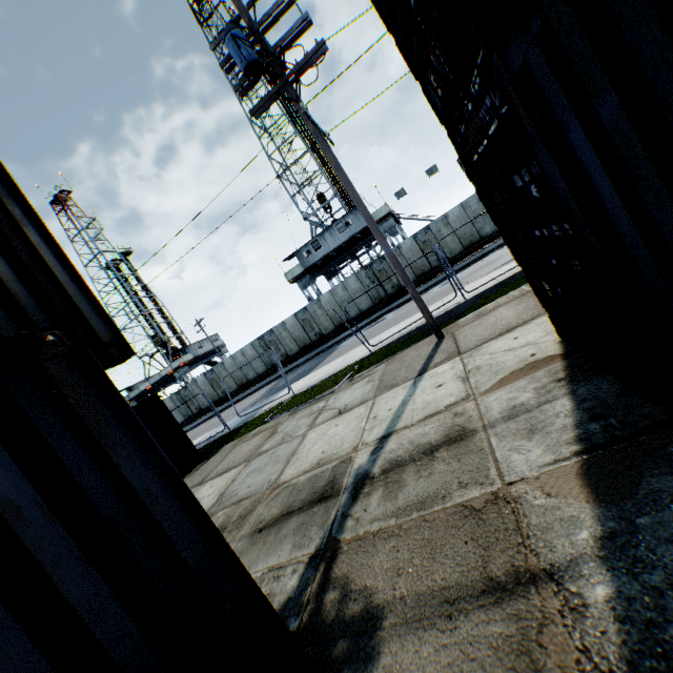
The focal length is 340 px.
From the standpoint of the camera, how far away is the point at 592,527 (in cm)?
230

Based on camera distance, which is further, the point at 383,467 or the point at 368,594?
the point at 383,467

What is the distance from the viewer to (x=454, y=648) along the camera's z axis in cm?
212

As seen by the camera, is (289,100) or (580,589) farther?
(289,100)

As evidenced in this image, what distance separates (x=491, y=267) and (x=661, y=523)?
14.9m

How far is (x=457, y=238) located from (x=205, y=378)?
2455 cm

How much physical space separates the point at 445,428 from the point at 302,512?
91.9 inches

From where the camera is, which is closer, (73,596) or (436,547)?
(73,596)

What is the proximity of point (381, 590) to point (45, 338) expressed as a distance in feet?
10.1

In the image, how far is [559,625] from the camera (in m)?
1.92

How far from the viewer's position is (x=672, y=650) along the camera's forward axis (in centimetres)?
159

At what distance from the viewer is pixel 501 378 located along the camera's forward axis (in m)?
4.97

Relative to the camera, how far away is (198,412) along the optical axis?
3256 cm

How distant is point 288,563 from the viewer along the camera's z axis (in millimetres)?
3900

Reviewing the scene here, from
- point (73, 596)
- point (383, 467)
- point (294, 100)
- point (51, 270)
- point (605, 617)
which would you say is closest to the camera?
point (73, 596)

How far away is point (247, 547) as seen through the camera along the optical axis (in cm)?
478

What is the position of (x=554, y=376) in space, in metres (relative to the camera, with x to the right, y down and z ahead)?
(2.72, 0.50, 4.19)

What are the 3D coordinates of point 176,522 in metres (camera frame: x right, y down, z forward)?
(-0.95, 1.11, 2.00)

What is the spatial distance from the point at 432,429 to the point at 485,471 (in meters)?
1.38

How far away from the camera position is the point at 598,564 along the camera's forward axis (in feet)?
6.83

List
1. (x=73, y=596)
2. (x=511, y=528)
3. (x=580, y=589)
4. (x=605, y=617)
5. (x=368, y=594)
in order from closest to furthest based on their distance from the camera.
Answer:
(x=73, y=596) → (x=605, y=617) → (x=580, y=589) → (x=511, y=528) → (x=368, y=594)

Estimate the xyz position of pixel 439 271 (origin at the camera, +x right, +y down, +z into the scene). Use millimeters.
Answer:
(7303, -4606, 23969)

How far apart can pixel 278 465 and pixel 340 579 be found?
13.8 feet
